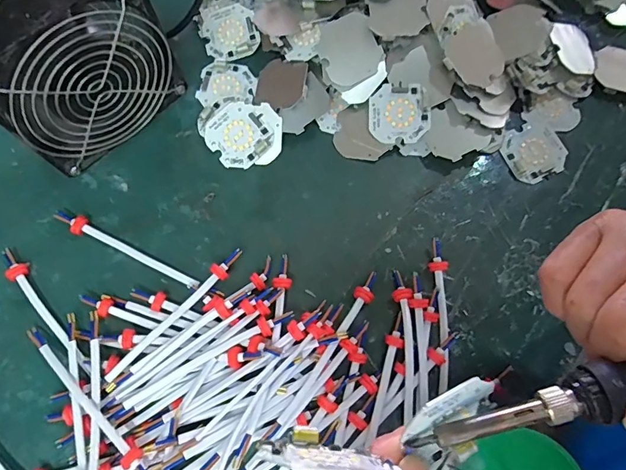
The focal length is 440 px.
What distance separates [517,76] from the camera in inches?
14.02

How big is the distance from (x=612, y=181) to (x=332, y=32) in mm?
246

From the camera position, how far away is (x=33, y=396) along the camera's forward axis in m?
0.303

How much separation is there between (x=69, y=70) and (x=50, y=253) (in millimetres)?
136

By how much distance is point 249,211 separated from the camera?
0.341 meters

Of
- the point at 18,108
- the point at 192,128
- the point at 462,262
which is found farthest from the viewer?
the point at 192,128

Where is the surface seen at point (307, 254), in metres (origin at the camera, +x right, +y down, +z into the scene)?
(-0.004, 0.015, 0.333)

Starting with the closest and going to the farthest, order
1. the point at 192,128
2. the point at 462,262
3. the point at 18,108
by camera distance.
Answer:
the point at 18,108 → the point at 462,262 → the point at 192,128

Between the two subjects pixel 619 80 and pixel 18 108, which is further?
pixel 619 80

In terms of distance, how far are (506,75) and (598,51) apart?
8.7cm

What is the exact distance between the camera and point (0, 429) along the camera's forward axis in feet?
0.973

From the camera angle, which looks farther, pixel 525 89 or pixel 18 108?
pixel 525 89

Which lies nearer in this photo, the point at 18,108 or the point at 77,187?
the point at 18,108

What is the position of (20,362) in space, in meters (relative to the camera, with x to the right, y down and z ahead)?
(-0.205, 0.090, 0.309)

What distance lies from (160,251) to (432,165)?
22.0 centimetres

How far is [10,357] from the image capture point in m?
0.311

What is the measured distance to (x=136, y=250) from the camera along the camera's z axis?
0.331m

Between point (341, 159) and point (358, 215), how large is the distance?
0.048 meters

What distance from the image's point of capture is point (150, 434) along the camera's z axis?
0.920ft

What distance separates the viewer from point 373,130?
1.143ft

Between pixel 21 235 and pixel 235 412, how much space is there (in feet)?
0.692

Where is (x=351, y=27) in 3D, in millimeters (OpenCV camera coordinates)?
(30, -159, 341)

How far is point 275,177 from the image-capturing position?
0.349 m
